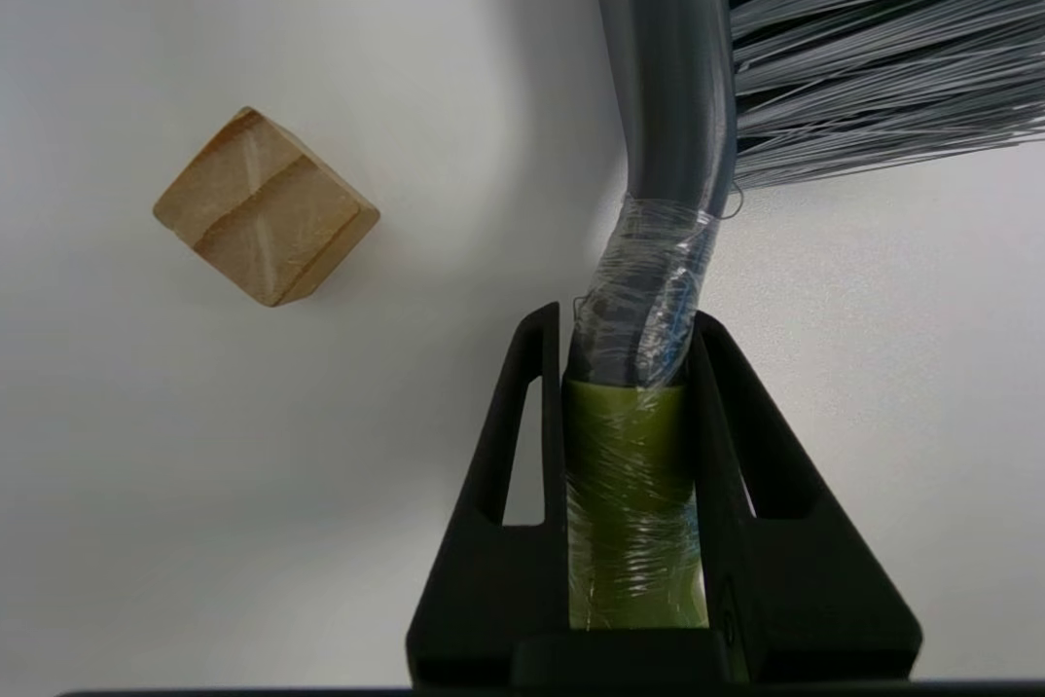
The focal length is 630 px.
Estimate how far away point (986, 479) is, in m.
0.170
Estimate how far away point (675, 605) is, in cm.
10.4
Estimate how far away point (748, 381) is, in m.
0.101
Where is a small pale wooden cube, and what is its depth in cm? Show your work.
Position in the image: (267, 204)
Edge pixels: (215, 268), (316, 154)
Span in pixels = sqrt((316 - 215)^2 + (268 - 154)^2) = 152 px
Physical span ≈ 2.6 cm
Distance = focal length * physical span / span in pixels = 630 * 2.6 / 152 = 10.8 cm
